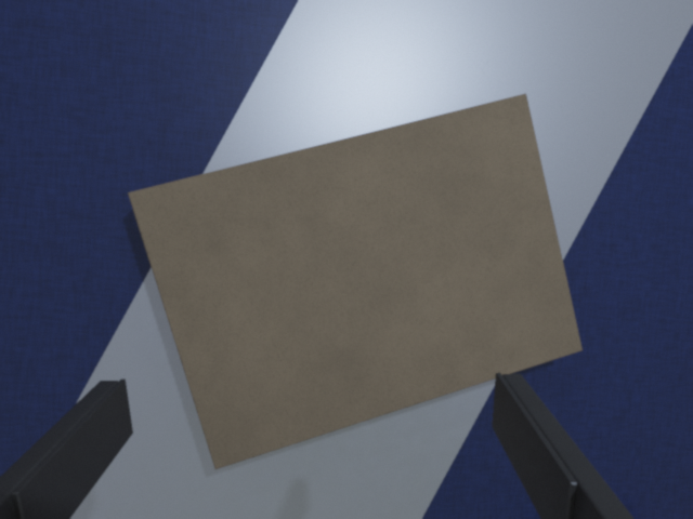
(1) For this image, determine the depth of the box at (x=358, y=276). Give it in meters. Return JSON.
Solution: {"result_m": 0.285}
(2) Find the distance between pixel (x=332, y=204) and the camera. Give it in meters. Return JSON.
Solution: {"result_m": 0.279}
(3) Please report the distance between the lens and pixel (x=236, y=90). Give it in meters. Return JSON.
Solution: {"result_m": 0.301}
(4) From the camera, how far is pixel (x=488, y=263) in meters? Return JSON.
Solution: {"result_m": 0.296}
(5) Estimate how far from the lens pixel (x=407, y=45) is. Give it in meters. Return JSON.
Solution: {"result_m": 0.311}
(6) What distance is there between pixel (x=337, y=161) and the box at (x=358, y=276) in meters? Return JSON.
Solution: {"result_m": 0.072}
(7) Report the depth value at pixel (x=148, y=79). Give it in meters. Return JSON.
Solution: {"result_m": 0.293}
